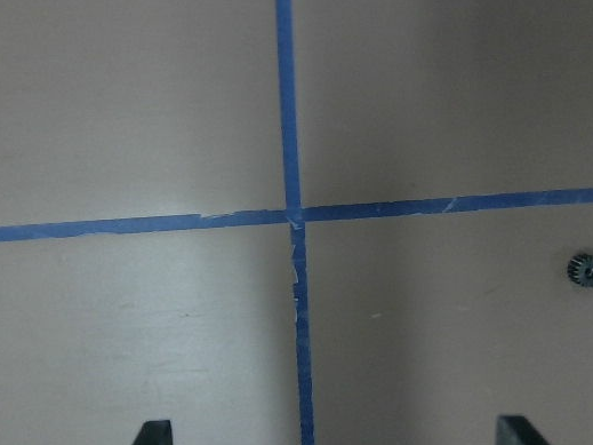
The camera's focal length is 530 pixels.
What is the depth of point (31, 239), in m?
0.362
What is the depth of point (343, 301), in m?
0.377
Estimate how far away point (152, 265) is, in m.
0.368
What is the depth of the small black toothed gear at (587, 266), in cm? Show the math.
Actual size ≈ 2.2 cm
Endpoints: (581, 285), (591, 255)
Size in the image = sqrt((591 - 581)^2 + (285 - 255)^2) = 32 px
Distance = focal length * actual size / size in the image = 530 * 2.2 / 32 = 36.4 cm
